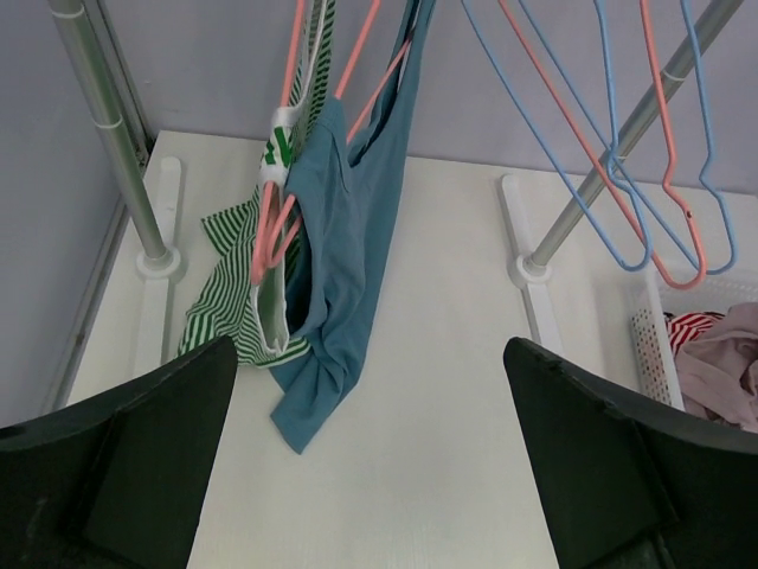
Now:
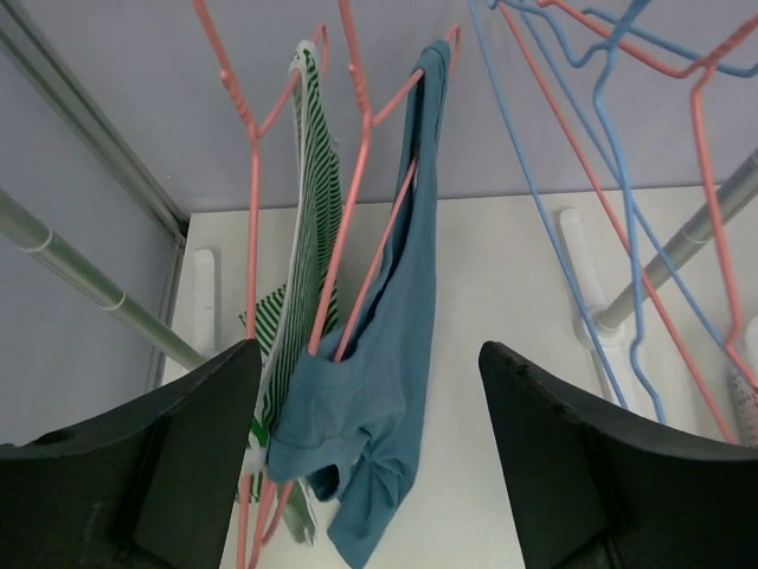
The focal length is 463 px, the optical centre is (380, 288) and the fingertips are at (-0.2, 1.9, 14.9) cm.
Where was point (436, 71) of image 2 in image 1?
out of view
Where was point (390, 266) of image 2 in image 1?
[377, 123]
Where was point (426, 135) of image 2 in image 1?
[421, 21]
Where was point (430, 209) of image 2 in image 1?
[411, 101]
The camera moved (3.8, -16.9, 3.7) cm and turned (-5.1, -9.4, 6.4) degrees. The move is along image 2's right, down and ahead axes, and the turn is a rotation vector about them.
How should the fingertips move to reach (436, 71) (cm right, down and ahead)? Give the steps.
Same point in image 1: out of view, so can't triangulate
Estimated depth ≈ 31.4 cm
Right of the camera = (x - centre x) × depth / focal length = (436 - 380) × 31.4 / 463 = 3.8 cm
Down from the camera = (y - centre y) × depth / focal length = (71 - 288) × 31.4 / 463 = -14.7 cm
Offset = (right, down, depth) - fingertips = (3.8, -14.7, 31.4) - (-0.2, 1.9, 14.9) = (4.0, -16.6, 16.5) cm
Between the fingers? no
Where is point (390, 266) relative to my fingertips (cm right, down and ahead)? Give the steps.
Same point in image 1: (377, 123)
Lens distortion: small
Corrected for the turn = (377, 123) rotated by (5.1, 9.4, -6.4) degrees = (433, 70)
Disparity in y = 70 - 266 = -196 px
Pixels from centre = 70 - 288 = -218 px
Depth = (focal length × move down - pixels from centre × move ahead) / disparity = (463 × (-16.9) - (-218) × 3.7) / (-196) = (-7824.7 - (-806.6)) / (-196) = -7018.1 / (-196) = 35.8 cm
Right of the camera = (x - centre x) × depth / focal length = (390 - 380) × 35.8 / 463 = 0.8 cm
Down from the camera = (y - centre y) × depth / focal length = (266 - 288) × 35.8 / 463 = -1.7 cm
Offset = (right, down, depth) - fingertips = (0.8, -1.7, 35.8) - (-0.2, 1.9, 14.9) = (1.0, -3.6, 20.9) cm
Between the fingers? no
